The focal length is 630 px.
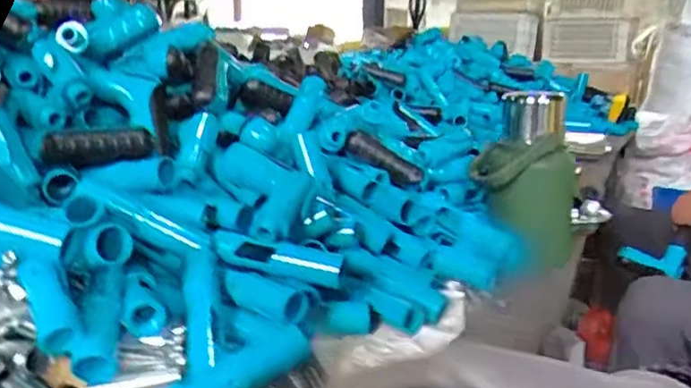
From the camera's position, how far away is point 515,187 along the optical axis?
735 millimetres

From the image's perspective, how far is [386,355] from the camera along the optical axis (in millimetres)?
548

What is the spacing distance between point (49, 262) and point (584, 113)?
135.2cm

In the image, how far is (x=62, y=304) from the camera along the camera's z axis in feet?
1.438

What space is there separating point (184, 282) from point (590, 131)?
47.64 inches

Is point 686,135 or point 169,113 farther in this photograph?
point 686,135

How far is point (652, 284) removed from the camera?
99.0cm

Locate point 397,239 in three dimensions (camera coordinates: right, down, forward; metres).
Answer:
(0.055, 0.048, 0.669)

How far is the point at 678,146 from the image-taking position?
185.6cm

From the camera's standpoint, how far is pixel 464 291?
650 mm

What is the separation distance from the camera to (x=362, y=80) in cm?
130.3

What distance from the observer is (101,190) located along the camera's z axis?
552mm

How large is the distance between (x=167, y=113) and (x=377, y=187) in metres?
0.244

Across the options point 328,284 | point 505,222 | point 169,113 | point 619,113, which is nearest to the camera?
point 328,284

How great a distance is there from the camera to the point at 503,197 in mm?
760

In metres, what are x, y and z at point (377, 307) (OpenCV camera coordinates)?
(0.029, 0.105, 0.582)

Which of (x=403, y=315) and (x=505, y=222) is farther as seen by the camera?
(x=505, y=222)

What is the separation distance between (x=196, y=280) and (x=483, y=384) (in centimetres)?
36.9

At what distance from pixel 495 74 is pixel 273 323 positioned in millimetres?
1150

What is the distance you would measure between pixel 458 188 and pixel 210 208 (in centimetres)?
32.0

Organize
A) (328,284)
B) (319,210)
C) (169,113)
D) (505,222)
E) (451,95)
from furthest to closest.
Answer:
(451,95), (505,222), (169,113), (319,210), (328,284)

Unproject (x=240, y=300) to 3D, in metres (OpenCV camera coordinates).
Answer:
(-0.089, 0.091, 0.538)
